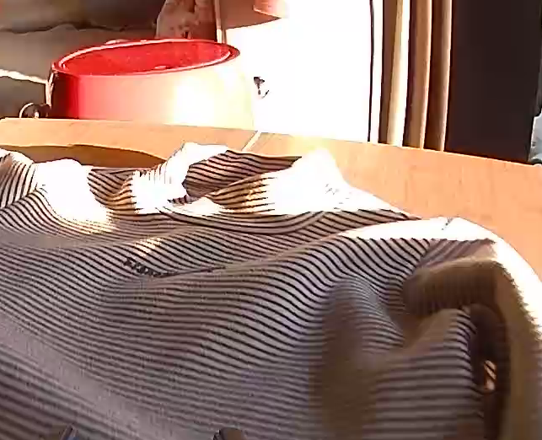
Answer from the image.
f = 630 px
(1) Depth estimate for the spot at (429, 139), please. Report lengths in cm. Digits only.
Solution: 112.8
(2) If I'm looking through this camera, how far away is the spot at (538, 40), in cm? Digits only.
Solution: 125.4
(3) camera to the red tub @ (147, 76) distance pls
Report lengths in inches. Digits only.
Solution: 24.5
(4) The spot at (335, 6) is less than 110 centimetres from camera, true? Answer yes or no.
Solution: Yes
